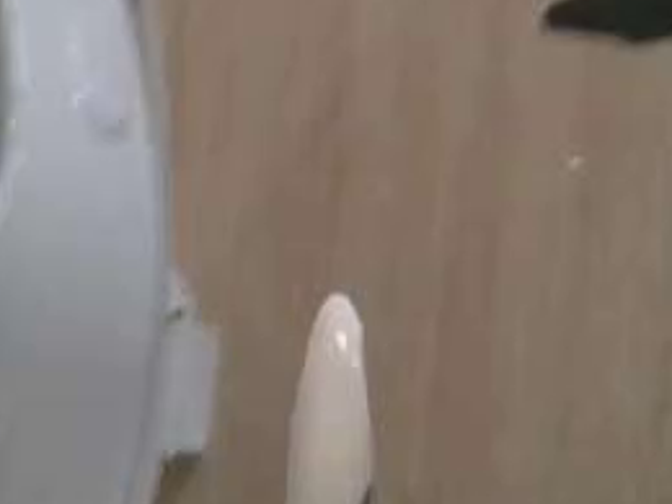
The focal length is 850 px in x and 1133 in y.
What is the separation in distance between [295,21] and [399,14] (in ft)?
0.39

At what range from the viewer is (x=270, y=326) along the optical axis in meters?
0.79

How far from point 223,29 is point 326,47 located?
13.8 cm

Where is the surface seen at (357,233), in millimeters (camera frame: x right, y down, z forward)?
(18, -11, 752)

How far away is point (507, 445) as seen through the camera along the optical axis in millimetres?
643

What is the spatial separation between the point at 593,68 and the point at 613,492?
0.24 metres

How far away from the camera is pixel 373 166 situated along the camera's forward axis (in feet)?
2.48

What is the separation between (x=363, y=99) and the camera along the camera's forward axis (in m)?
0.78

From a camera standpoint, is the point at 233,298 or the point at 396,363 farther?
the point at 233,298

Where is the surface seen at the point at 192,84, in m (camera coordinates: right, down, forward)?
(-0.154, -0.133, 0.900)

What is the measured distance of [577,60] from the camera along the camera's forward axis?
67.9 centimetres

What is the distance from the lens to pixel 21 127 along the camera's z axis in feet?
1.20

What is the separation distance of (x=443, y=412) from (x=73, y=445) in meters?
0.37

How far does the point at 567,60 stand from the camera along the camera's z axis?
0.68 metres

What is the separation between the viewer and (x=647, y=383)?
595 mm

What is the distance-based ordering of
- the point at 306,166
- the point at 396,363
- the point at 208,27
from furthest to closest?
the point at 208,27 → the point at 306,166 → the point at 396,363

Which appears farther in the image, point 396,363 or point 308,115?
point 308,115

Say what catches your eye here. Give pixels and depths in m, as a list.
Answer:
- toilet brush [329, 443]: 0.187 m
